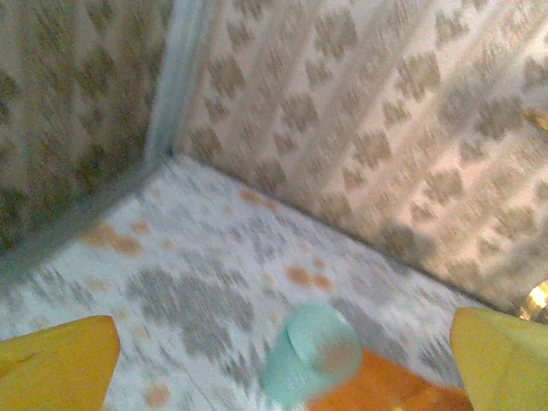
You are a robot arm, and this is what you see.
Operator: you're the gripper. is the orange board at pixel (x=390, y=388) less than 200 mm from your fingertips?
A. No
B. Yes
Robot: A. No
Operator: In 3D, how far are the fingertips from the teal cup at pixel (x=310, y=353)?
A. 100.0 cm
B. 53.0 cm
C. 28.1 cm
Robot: C. 28.1 cm
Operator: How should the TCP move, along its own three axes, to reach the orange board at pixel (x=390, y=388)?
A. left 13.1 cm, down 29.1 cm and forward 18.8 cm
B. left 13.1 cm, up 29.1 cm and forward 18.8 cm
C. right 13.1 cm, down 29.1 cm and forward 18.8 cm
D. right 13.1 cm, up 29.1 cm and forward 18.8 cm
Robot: C. right 13.1 cm, down 29.1 cm and forward 18.8 cm
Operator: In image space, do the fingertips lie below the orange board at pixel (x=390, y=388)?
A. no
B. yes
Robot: A. no
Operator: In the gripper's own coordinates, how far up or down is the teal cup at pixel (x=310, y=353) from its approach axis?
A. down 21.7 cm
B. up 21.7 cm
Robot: A. down 21.7 cm
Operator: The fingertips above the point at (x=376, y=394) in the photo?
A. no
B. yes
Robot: B. yes
